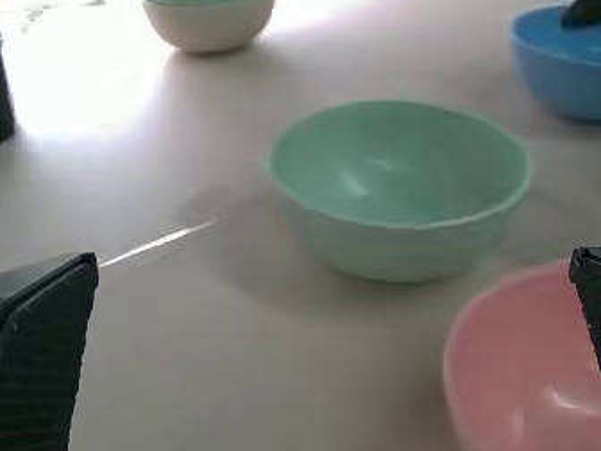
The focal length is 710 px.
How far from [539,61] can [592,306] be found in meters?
0.372

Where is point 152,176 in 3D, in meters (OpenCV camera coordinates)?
(-0.094, -0.031, 0.449)

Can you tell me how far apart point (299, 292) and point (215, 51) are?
339 mm

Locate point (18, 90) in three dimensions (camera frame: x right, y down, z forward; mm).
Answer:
(-234, -112, 577)

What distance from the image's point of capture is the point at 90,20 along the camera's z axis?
0.713 metres

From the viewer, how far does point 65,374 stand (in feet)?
0.282

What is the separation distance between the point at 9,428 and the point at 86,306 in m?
0.028

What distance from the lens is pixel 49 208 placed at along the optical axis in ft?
1.387

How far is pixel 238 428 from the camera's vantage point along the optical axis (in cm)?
28.0

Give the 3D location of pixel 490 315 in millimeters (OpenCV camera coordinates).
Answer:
(70, 34, 268)

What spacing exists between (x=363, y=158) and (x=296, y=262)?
8.0cm

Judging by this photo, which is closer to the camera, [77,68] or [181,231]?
[181,231]

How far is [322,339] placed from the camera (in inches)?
12.61

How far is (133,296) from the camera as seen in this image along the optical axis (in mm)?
352

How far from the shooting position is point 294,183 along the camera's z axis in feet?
1.265

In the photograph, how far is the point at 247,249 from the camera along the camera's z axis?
379mm

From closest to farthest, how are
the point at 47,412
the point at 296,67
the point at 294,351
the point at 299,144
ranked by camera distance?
1. the point at 47,412
2. the point at 294,351
3. the point at 299,144
4. the point at 296,67

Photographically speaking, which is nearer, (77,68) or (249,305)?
(249,305)

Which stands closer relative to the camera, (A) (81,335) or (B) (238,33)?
(A) (81,335)

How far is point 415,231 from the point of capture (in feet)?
0.985

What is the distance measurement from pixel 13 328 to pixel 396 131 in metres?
0.349

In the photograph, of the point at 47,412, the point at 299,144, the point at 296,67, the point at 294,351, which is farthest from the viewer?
the point at 296,67

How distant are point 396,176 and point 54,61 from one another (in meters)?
0.373
